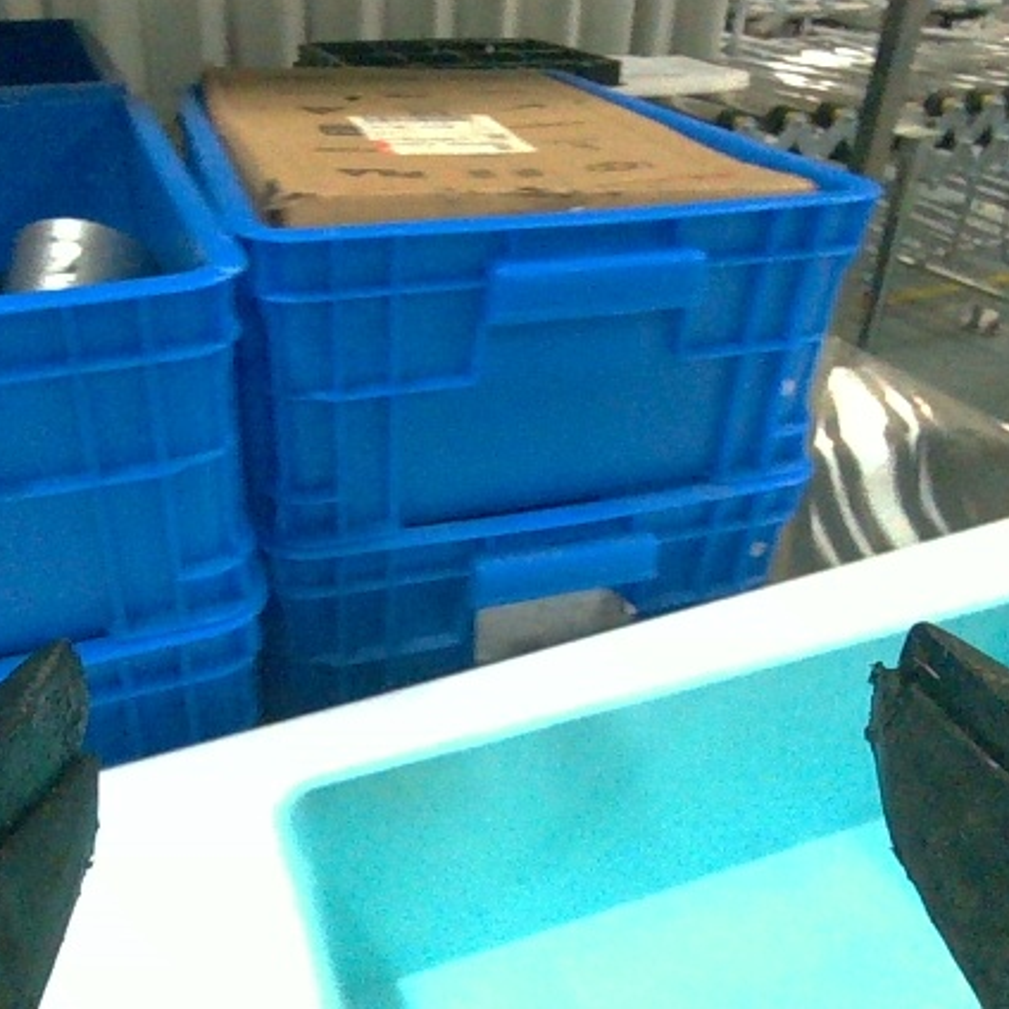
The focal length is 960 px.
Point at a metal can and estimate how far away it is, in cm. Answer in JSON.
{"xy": [79, 255], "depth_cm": 51.5}
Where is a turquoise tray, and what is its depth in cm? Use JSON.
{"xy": [341, 869], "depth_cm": 29.7}
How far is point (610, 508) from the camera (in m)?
0.505
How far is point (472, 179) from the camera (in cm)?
52.0
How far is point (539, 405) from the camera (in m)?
0.470
